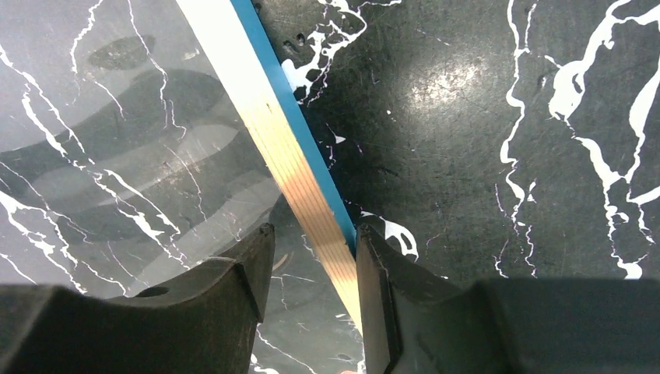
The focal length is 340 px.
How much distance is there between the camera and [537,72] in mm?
119

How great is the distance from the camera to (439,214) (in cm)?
15.4

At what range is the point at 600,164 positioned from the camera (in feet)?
0.443

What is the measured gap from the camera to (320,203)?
0.134 meters

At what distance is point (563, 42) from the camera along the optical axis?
11.3 cm

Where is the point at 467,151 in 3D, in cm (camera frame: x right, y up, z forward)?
(5.5, 1.6, 13.6)

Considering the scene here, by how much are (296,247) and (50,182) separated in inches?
4.78

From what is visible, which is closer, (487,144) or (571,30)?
(571,30)

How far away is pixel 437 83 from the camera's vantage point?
0.404 ft

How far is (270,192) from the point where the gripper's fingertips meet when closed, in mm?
26

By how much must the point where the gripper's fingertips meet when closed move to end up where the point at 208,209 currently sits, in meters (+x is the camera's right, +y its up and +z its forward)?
(-0.051, 0.008, 0.012)

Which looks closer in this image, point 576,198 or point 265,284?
point 265,284

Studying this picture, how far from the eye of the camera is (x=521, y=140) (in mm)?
132

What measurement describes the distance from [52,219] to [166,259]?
5.9 cm

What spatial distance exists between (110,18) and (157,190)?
2.84 inches

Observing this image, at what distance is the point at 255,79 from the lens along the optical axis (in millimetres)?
114

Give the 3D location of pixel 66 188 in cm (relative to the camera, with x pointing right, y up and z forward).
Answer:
(-12.7, 0.1, 16.0)

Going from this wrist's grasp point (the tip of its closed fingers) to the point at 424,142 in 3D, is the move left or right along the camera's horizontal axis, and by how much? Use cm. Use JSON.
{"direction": "right", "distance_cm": 4.6}

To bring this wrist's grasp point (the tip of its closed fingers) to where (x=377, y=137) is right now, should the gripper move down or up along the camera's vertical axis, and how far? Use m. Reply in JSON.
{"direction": "up", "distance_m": 0.039}

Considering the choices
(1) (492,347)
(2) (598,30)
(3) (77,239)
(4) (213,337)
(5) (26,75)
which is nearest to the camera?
(1) (492,347)

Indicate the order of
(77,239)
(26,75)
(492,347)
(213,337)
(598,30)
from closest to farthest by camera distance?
(492,347), (213,337), (598,30), (26,75), (77,239)

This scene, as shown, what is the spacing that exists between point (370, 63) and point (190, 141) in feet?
0.265

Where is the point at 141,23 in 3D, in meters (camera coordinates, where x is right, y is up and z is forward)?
(-0.068, 0.059, 0.119)

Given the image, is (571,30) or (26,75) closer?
(571,30)

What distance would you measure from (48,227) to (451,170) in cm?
20.3

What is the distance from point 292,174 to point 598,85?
4.54 inches

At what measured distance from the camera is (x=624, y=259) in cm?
15.9
